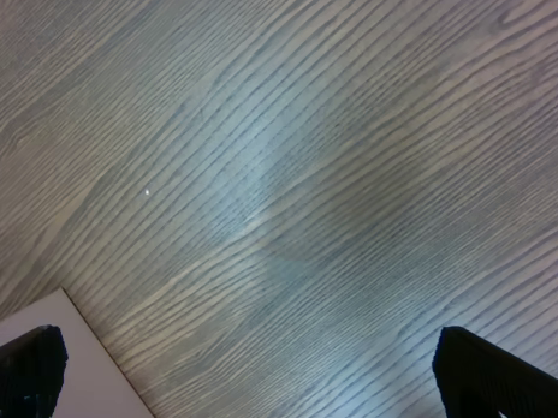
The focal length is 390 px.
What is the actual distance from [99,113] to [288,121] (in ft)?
0.584

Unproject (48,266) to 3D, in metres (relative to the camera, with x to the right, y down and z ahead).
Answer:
(-0.235, 0.058, 0.377)

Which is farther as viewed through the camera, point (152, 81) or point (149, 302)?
point (149, 302)

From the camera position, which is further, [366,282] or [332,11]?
[366,282]

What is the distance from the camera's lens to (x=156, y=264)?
0.371 m

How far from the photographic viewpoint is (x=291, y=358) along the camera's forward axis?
14.78 inches

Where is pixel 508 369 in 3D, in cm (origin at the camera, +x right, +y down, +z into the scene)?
(4.1, 2.9, 7.3)

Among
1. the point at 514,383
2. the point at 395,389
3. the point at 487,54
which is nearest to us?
the point at 514,383

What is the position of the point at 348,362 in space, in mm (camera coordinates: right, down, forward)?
(64, 144, 373)

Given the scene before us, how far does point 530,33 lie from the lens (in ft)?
1.077

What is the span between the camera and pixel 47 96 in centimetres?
35.4

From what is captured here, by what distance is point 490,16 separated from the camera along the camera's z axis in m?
0.328

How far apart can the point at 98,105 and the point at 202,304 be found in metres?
0.215

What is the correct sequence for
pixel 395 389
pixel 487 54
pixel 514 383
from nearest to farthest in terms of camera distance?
pixel 514 383, pixel 487 54, pixel 395 389

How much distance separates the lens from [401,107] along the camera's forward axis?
0.340 m

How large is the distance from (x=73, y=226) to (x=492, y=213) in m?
0.385

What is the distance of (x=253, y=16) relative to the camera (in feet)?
1.102

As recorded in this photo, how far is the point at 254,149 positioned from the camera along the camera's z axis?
1.152 ft

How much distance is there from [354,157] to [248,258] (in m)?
0.132

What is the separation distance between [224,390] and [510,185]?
32.2 centimetres

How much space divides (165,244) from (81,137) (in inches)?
5.15

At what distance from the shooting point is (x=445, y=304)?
361 mm

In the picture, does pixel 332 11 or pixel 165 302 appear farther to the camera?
pixel 165 302
